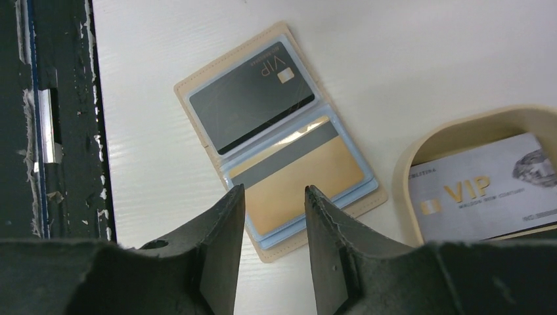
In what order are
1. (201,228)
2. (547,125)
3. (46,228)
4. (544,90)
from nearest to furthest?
(201,228), (547,125), (544,90), (46,228)

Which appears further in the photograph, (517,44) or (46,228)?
(46,228)

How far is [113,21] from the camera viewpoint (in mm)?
255

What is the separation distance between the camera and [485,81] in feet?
0.65

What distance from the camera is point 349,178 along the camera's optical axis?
196 millimetres

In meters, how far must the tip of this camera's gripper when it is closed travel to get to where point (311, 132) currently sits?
0.07

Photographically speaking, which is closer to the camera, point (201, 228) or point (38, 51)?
point (201, 228)

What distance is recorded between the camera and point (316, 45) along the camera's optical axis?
0.22m

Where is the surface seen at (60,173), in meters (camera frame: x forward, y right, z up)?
(0.249, -0.191, -0.013)

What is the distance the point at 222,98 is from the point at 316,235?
14.9 centimetres

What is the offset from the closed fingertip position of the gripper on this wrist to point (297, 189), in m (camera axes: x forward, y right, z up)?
(0.052, 0.016, -0.006)

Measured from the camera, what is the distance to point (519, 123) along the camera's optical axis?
169mm

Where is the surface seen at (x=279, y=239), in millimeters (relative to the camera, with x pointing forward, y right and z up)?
(201, 2, -57)

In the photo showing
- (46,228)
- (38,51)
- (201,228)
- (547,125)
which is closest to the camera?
(201,228)

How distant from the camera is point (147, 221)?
23.1cm

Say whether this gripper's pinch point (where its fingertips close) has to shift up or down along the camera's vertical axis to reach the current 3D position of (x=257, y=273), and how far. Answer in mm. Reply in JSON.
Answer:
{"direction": "down", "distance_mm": 69}

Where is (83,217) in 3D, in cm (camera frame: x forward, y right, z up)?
(24.0, -16.5, -5.0)

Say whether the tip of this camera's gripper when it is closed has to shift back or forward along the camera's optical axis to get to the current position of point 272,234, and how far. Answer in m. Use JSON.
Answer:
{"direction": "forward", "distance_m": 0.052}

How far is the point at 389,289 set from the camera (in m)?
0.05

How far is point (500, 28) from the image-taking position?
0.20 meters

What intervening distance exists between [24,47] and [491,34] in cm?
39.4

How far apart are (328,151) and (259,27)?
0.385 ft

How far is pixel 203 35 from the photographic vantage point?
0.24 m

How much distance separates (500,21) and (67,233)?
0.38 m

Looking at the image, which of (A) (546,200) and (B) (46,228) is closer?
(A) (546,200)

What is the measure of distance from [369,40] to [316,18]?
0.04 m

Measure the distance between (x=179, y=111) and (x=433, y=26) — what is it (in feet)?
0.67
